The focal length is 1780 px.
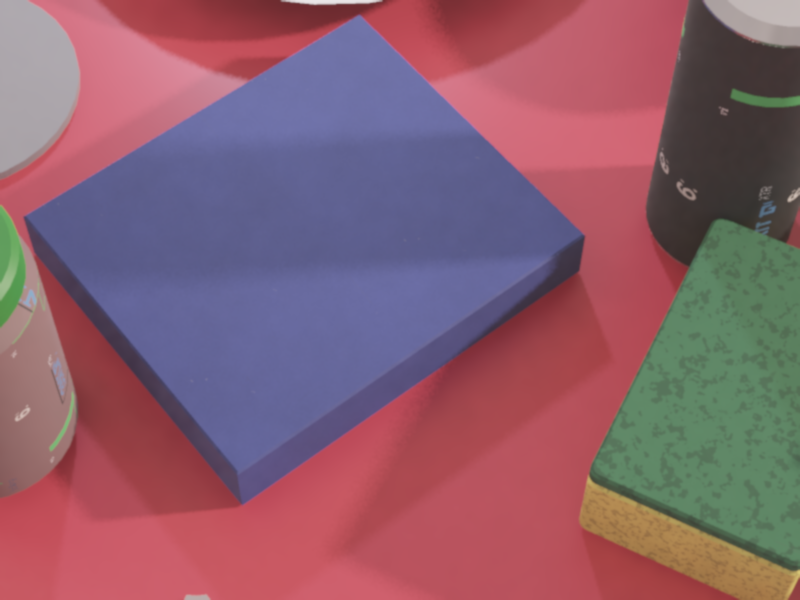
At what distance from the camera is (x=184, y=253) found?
61.3 centimetres

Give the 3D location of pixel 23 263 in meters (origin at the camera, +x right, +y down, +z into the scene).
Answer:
(-0.111, -0.011, 0.525)

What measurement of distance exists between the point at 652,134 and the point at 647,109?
1.2 cm

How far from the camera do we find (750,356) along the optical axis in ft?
1.883

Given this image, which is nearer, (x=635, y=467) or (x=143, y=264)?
(x=635, y=467)

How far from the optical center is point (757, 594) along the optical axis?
1.845ft

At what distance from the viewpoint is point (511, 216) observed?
622 millimetres

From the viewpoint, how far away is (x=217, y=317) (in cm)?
60.0

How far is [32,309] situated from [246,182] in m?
0.123

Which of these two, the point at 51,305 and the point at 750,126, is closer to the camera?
the point at 750,126

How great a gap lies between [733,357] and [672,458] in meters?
0.043

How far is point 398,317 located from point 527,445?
0.061m

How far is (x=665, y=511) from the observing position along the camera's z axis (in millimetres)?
548

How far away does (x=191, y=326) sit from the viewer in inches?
23.54

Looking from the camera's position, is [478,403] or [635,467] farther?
[478,403]

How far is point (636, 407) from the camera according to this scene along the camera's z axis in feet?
1.850

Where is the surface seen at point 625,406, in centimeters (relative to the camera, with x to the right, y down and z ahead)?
(7.1, 3.4, 56.4)
